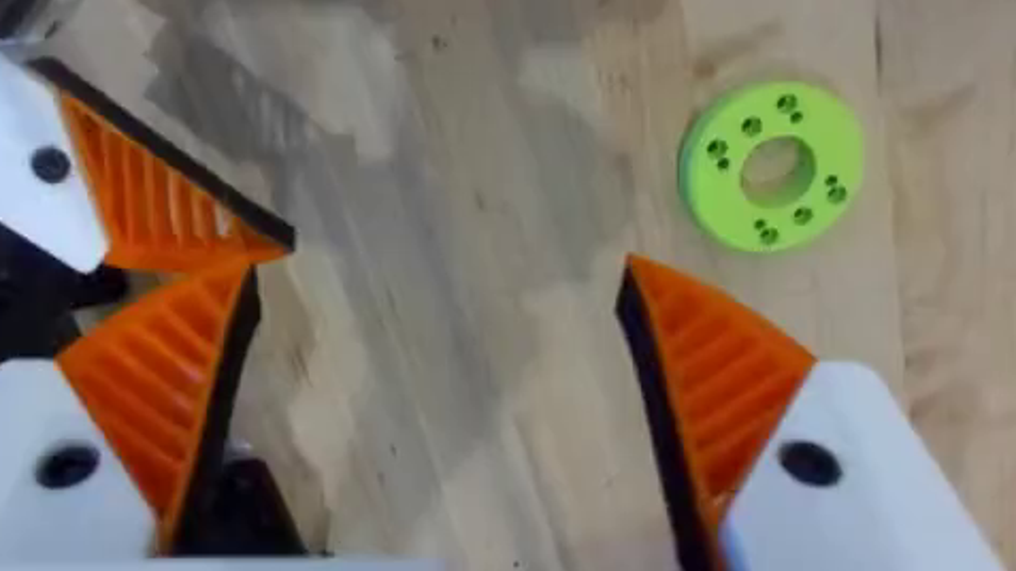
Prompt: How wide is the lime-green disc, for grasping purposes? Answer in a sentence.
Response: The true width of the lime-green disc is 8.9 cm.

Prompt: depth from camera for the lime-green disc
Answer in a sentence.
Response: The lime-green disc lies at roughly 37.5 cm from the camera.

